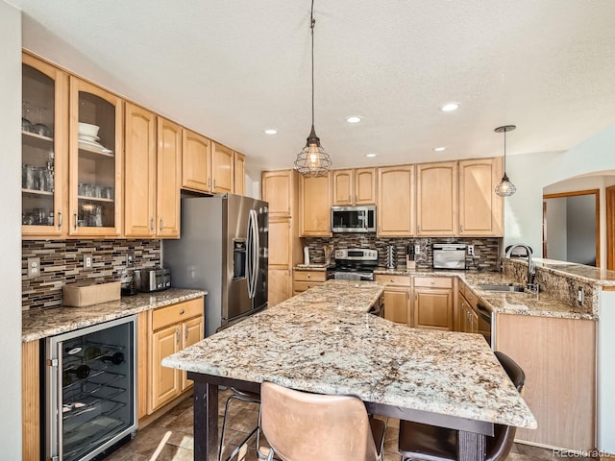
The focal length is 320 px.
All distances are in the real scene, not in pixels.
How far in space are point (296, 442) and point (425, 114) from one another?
2.49 meters

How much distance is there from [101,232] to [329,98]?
1.84 metres

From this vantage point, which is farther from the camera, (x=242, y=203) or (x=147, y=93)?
(x=242, y=203)

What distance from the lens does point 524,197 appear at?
3971 millimetres

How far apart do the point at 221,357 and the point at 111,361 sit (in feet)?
4.32

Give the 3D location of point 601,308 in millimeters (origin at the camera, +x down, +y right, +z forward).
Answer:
(466, 1747, 1928)

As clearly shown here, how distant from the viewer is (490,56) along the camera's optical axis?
5.81 ft

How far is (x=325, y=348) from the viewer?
1372mm

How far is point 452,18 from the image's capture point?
1.46 metres

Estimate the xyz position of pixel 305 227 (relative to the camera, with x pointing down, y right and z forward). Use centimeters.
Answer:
(-5, -4, 495)

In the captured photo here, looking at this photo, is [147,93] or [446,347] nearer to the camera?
[446,347]

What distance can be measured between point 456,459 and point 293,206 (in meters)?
3.88

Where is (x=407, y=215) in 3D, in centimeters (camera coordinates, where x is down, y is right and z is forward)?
(-21, 139, 448)

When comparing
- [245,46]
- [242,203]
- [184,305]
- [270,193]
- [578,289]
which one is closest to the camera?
[245,46]

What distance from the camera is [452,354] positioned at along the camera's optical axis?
1322 millimetres

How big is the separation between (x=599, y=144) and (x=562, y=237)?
374 centimetres

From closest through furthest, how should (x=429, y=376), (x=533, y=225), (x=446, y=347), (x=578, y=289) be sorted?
(x=429, y=376), (x=446, y=347), (x=578, y=289), (x=533, y=225)

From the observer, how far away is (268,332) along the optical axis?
1.58 metres

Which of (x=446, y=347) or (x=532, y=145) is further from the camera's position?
(x=532, y=145)

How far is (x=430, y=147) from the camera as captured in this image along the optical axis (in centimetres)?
366

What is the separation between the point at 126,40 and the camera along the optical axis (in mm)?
1639

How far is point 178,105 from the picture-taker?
2443mm

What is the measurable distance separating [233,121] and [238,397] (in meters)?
2.13
